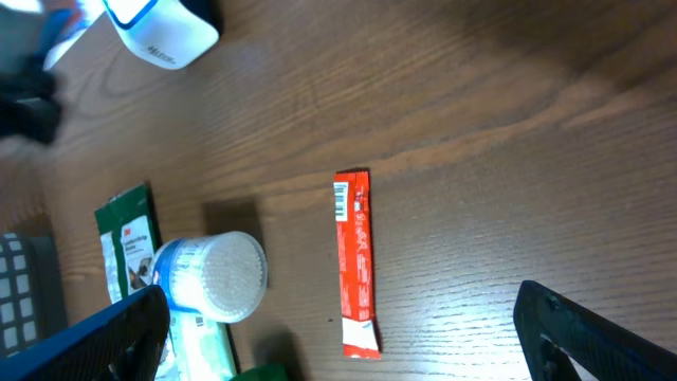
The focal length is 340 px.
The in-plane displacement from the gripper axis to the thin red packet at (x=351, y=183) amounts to 1.2 cm right and 4.4 cm down.
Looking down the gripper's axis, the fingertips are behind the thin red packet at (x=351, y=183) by 19.2 cm.
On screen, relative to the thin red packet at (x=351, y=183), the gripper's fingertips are lower.
